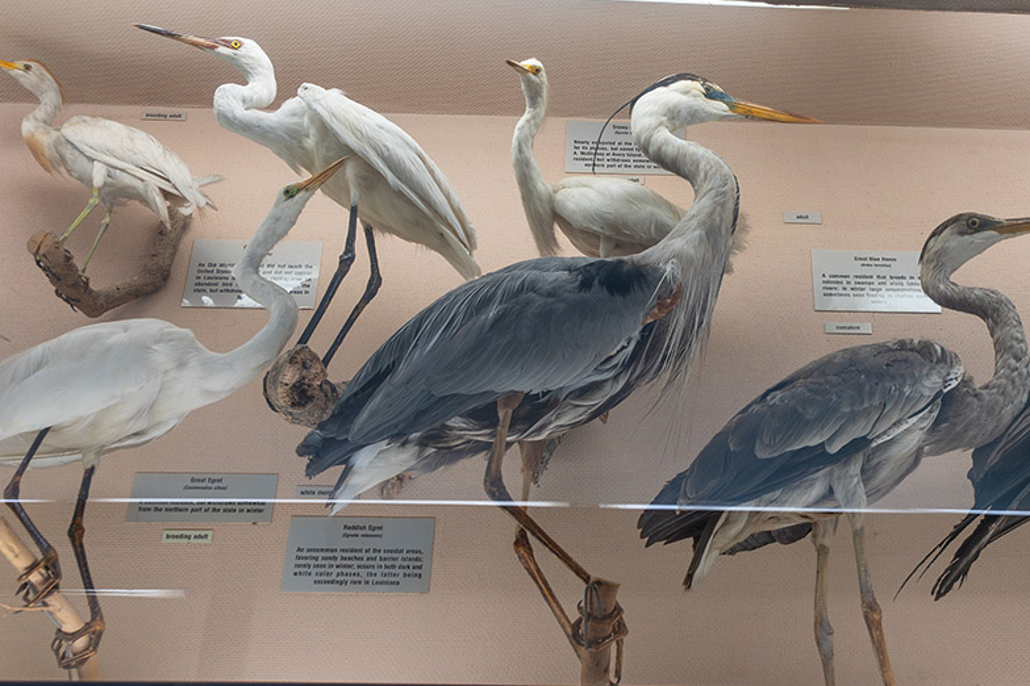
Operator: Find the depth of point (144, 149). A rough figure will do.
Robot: 2.2 m
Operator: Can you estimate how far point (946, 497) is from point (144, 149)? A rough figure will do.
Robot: 1.3 m
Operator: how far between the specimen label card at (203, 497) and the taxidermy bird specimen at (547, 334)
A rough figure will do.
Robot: 0.5 m
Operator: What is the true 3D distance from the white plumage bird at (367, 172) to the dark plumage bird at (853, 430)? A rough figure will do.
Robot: 0.8 m
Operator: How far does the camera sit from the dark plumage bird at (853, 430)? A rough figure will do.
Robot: 2.1 m
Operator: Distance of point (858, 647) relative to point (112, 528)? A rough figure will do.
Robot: 1.0 m
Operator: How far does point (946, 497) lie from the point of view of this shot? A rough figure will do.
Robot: 2.0 m
